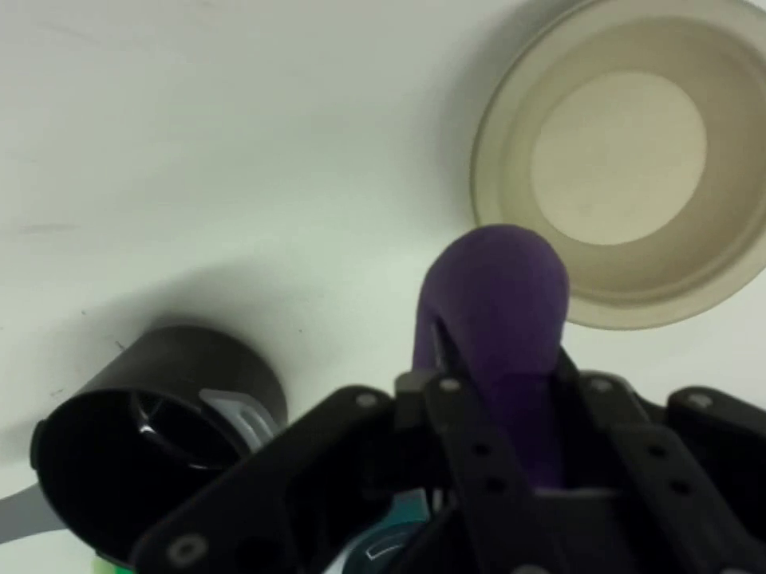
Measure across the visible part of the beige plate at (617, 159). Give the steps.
Physical span ≈ 15.5 cm
Edges: (543, 31), (764, 265)
Apparent span = √((764 − 543)² + (265 − 31)²) = 322 px
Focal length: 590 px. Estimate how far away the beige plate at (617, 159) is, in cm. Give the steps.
Depth = focal length × physical span / apparent span = 590 × 15.5 / 322 = 28.4 cm
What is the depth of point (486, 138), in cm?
27.1
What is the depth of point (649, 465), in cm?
9.4
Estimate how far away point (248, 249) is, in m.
0.332
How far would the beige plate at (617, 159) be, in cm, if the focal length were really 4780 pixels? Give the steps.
Depth = focal length × physical span / apparent span = 4780 × 15.5 / 322 = 230.1 cm
